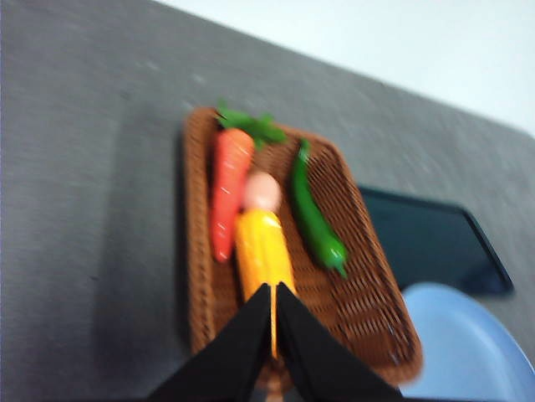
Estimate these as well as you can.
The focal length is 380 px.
Q: Would lifting the basket at column 369, row 311 straight up in the picture leave it on the right side of the image?
A: Yes.
Q: Going to the carrot at column 228, row 191 and then back again, does the gripper move leftward first, in the camera's view?
A: Yes.
